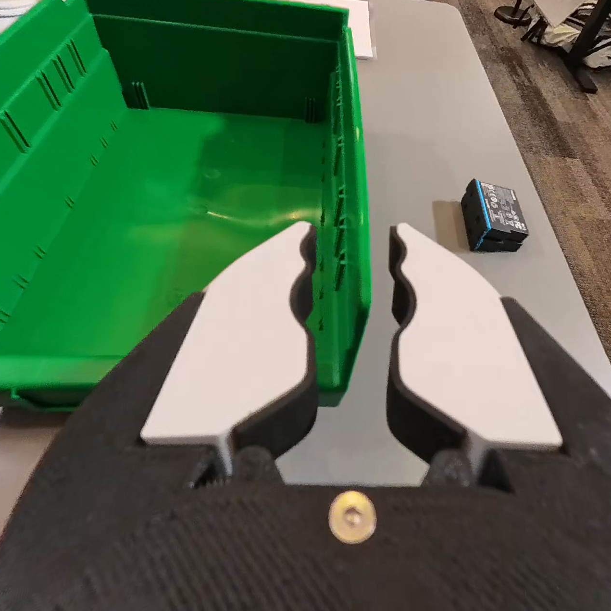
- For this image, determine the depth of the black battery @ (495, 215). Give it in mm. A rough figure will do.
- around 276 millimetres
- Work out how far the bin @ (43, 137) is from the camera's viewpoint. Give it in mm. A rough figure will do.
- around 265 millimetres
- Give the depth of the paper sheet @ (363, 28) relative to the camera. Give it in mm. A rough figure will do.
- around 476 millimetres
- Check which of the spot at pixel (223, 317) and the spot at pixel (519, 392) is farther from the camera.
- the spot at pixel (223, 317)
- What is the depth value of the spot at pixel (576, 232)? Give it in mm. A rough figure will do.
- around 1222 millimetres
- What distance separates the spot at pixel (483, 194) from the camera? Give it in mm. A rough figure will do.
- around 286 millimetres
